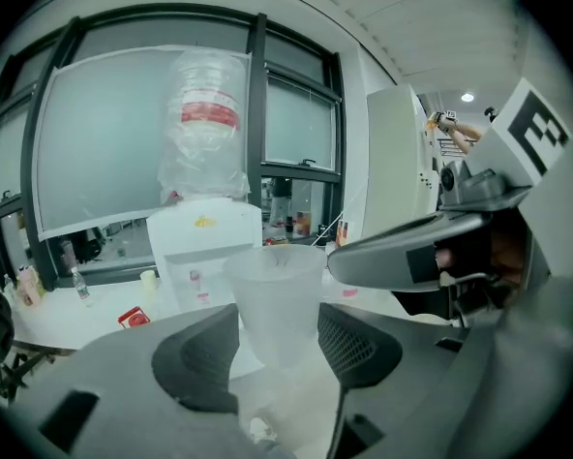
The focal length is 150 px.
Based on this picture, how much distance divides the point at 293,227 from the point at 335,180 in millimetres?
667

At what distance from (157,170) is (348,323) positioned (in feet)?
3.440

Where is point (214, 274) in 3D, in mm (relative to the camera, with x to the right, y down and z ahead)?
(-207, 130, 382)

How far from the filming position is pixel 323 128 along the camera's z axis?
1.201 meters

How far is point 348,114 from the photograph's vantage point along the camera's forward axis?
1147mm

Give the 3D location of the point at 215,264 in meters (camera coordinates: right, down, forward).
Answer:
(-0.196, 0.098, 0.371)

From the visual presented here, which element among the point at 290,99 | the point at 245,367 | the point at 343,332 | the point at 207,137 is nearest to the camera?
the point at 343,332

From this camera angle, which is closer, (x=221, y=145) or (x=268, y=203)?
(x=221, y=145)

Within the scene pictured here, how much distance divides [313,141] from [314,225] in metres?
0.901

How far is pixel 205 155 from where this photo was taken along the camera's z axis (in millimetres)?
321

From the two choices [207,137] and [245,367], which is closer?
[207,137]

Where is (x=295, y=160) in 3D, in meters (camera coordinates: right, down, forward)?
(0.077, -0.557, 1.114)

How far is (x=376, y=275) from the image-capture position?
3.05 inches

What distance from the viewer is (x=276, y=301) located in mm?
68

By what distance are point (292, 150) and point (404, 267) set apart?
3.960ft

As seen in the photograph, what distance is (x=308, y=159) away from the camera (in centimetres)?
115.2

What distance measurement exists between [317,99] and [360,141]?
55.6 cm

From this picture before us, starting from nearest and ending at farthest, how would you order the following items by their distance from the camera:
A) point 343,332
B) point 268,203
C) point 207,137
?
point 343,332 → point 207,137 → point 268,203

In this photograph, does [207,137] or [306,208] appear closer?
[207,137]

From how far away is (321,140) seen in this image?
3.995 feet

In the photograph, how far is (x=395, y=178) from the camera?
0.953 metres

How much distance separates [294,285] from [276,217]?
146.6cm

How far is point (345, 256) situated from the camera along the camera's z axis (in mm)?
93
